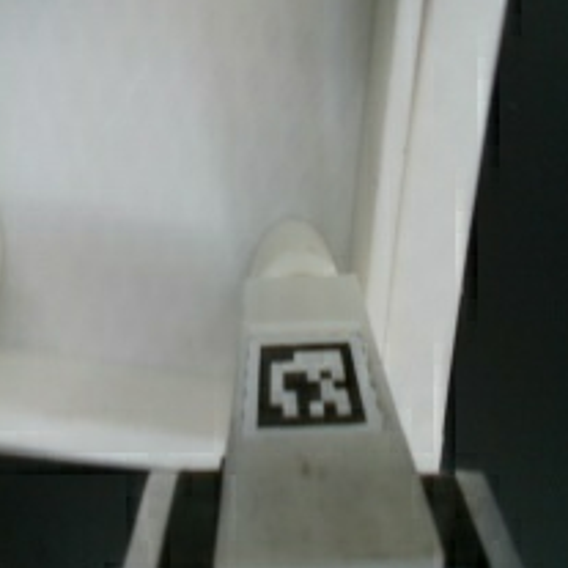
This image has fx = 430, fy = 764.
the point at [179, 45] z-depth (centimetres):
14.1
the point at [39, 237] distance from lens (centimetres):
14.9
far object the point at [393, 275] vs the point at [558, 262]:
point at [558, 262]
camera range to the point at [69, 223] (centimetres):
14.8
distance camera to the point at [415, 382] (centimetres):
13.5
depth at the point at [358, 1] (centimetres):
14.2
